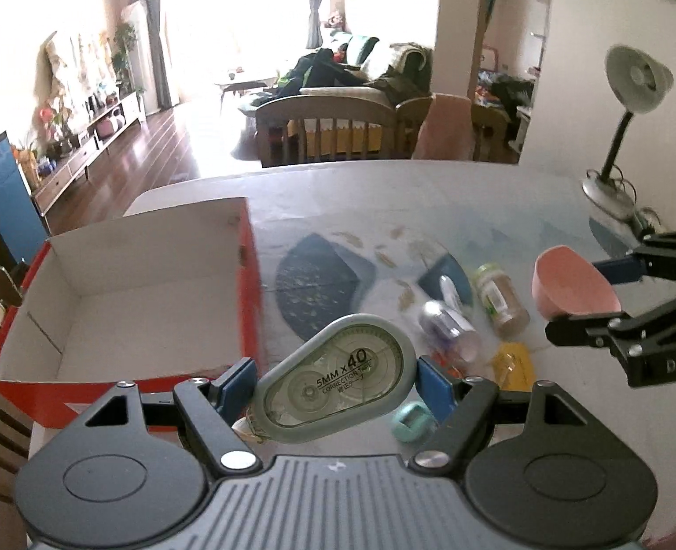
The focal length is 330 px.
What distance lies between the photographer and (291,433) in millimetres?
119

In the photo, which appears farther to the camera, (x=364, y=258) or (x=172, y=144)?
(x=172, y=144)

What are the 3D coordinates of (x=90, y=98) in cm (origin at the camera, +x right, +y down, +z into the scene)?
(-246.9, -179.2, 226.0)

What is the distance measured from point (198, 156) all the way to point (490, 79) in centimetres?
297.8

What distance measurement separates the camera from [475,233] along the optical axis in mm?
478

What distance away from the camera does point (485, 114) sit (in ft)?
3.263

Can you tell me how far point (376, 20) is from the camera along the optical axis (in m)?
2.550

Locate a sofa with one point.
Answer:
[375, 74]

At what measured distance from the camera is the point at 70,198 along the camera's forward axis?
2.125 m

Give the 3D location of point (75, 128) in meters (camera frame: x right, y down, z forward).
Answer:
(-2.370, -1.348, 2.061)

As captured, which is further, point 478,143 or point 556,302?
point 478,143

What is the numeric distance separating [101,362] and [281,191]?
396mm

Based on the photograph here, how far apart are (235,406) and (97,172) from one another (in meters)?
3.462

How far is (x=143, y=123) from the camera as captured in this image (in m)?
3.455

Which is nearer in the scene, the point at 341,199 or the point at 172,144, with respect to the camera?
the point at 341,199

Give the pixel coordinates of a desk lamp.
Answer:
[625,122]

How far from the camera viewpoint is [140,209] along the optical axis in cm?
54.0

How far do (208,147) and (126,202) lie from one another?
3.043 ft

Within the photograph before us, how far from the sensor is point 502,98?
8.925ft
